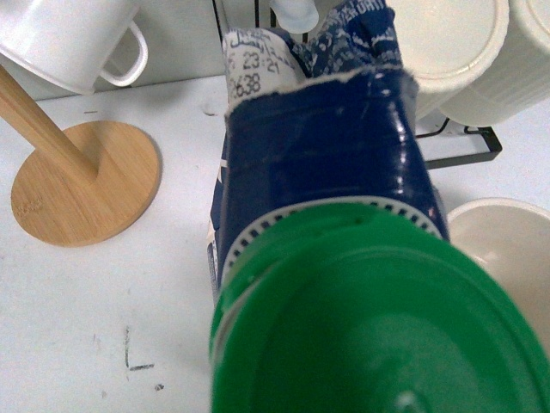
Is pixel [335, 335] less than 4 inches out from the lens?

Yes

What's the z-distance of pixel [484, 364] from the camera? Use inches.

2.5 inches

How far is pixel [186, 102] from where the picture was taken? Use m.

0.348 metres

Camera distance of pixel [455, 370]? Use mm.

61 millimetres

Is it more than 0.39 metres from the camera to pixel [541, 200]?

No

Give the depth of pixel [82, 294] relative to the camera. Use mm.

262 millimetres

